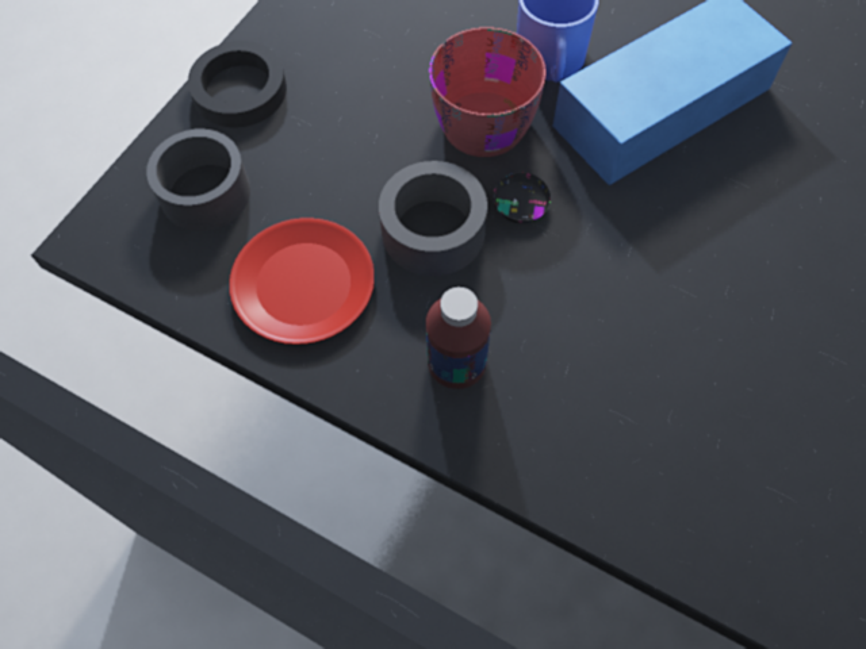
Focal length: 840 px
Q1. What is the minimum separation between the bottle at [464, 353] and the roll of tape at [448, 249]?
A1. 6.8 cm

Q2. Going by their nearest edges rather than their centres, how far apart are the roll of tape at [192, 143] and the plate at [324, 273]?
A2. 4.0 cm

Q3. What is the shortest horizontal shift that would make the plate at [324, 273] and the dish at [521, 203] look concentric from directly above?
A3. 24.2 cm

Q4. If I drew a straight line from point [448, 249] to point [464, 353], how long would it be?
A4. 12.8 cm

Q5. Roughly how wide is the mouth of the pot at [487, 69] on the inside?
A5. 11.5 cm

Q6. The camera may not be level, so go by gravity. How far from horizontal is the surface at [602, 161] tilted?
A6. 90 degrees

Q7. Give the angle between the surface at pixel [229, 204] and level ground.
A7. 90 degrees

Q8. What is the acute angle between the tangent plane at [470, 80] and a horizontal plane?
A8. 74 degrees

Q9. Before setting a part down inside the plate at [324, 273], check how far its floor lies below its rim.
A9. 1.0 cm

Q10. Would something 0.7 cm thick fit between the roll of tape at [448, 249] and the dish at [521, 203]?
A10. yep

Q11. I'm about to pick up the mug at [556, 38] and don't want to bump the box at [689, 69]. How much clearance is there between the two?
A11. 2.6 cm

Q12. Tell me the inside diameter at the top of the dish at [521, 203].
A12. 5.8 cm

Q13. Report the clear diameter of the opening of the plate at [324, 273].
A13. 13.6 cm

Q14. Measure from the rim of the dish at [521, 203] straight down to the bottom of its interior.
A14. 1.1 cm

